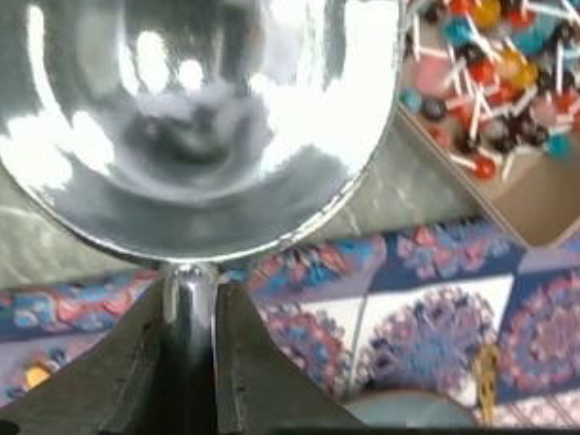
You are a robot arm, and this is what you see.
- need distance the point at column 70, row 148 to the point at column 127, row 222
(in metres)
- 0.013 m
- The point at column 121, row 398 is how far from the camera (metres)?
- 0.084 m
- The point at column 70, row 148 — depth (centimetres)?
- 10.4 cm
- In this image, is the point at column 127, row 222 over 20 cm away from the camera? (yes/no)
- no
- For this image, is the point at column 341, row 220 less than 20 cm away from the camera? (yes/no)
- no
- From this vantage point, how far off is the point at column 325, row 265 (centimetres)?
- 43.4 cm
